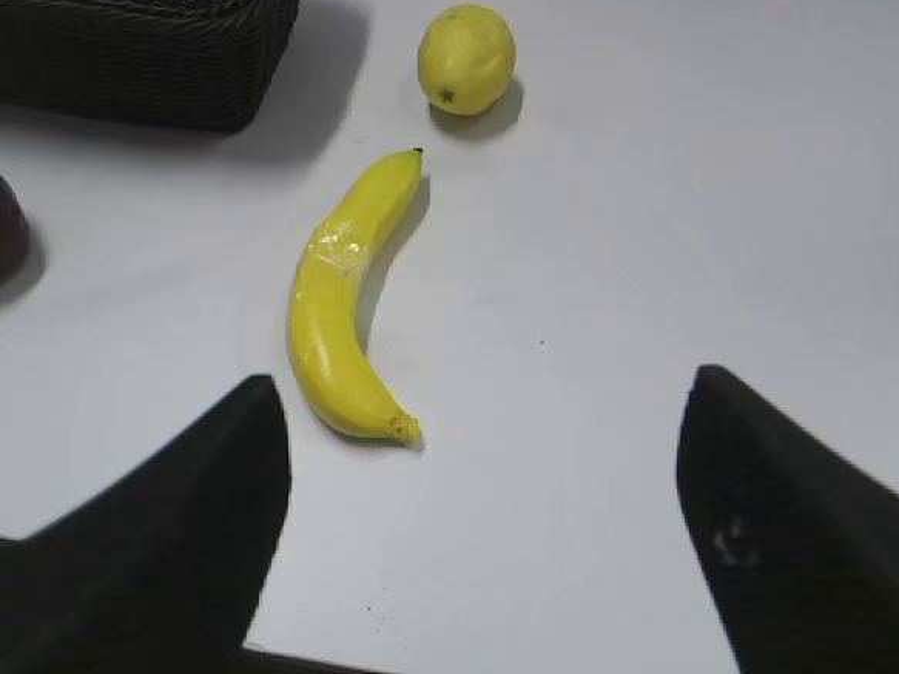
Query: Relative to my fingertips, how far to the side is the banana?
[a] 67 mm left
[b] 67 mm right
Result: [a] 67 mm left
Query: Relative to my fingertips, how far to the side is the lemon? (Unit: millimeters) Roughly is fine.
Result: 5 mm left.
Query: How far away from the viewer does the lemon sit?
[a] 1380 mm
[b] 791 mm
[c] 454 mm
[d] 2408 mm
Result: [c] 454 mm
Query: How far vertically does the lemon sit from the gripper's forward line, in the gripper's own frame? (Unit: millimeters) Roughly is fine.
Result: 4 mm up.
